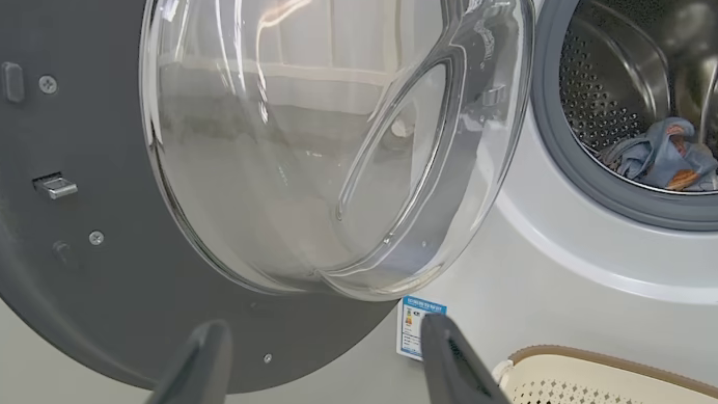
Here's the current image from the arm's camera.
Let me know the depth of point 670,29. Estimated at 740 mm.
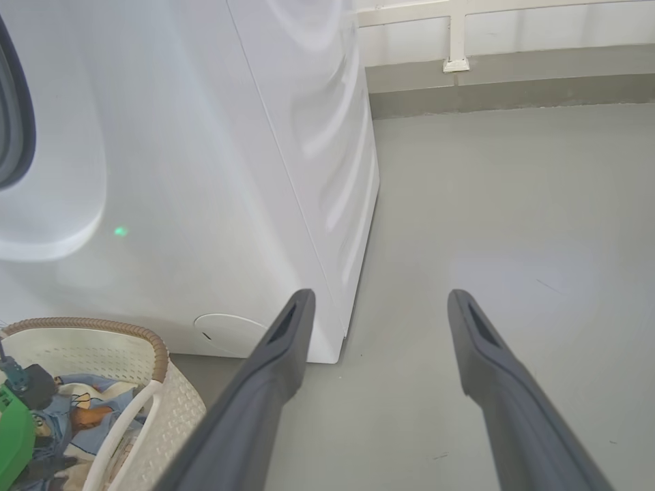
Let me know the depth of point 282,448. Estimated at 370 mm.
